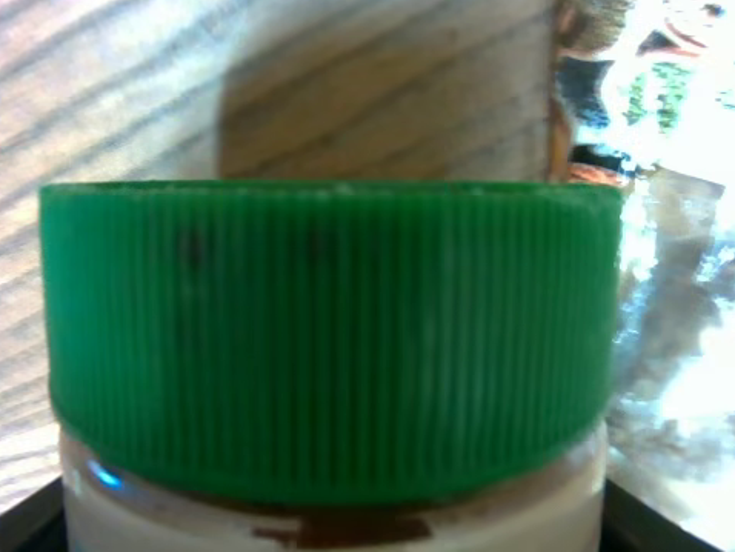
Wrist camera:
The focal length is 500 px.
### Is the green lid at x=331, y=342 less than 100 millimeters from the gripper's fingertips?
Yes.

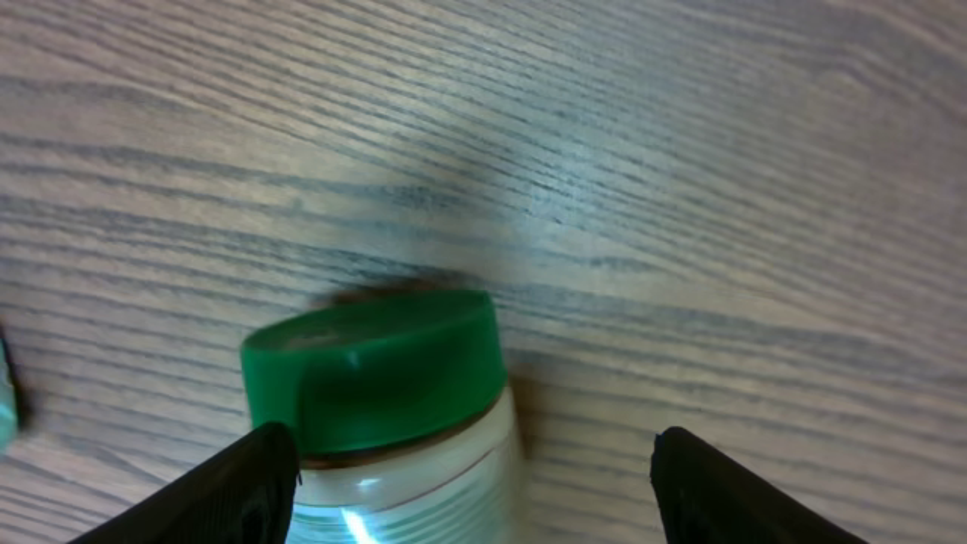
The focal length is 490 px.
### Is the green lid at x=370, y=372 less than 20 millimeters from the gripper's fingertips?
No.

